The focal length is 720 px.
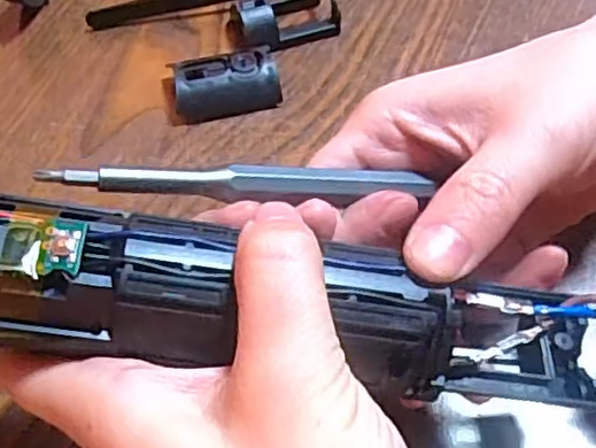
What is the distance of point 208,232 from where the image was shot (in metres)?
0.164

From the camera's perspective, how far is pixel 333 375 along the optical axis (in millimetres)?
135

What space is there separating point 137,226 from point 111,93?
0.157 m

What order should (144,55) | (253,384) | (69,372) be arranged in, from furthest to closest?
(144,55) → (69,372) → (253,384)

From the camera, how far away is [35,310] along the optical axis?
151 mm

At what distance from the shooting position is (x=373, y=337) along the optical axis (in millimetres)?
161

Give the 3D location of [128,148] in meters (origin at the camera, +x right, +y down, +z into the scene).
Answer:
(-0.068, -0.030, 0.280)

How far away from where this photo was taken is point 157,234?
0.524ft

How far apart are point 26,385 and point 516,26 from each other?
26.4 centimetres

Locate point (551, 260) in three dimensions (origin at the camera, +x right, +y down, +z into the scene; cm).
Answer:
(6.8, 1.0, 20.1)

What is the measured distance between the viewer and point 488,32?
0.326 metres

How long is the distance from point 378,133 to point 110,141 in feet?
0.411

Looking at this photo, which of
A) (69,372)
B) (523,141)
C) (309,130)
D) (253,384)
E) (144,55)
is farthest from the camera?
(144,55)

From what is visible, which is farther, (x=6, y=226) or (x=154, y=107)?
(x=154, y=107)

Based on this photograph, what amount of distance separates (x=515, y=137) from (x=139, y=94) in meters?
0.172

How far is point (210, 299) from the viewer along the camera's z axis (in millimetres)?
154

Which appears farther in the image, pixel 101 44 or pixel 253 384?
pixel 101 44

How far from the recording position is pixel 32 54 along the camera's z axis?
0.317m

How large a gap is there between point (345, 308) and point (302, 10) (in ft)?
0.697

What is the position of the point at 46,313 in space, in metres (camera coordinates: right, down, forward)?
(-0.055, 0.019, 0.151)

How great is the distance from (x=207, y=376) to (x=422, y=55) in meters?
0.211

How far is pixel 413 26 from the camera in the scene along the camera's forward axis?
1.083ft

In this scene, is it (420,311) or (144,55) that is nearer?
(420,311)
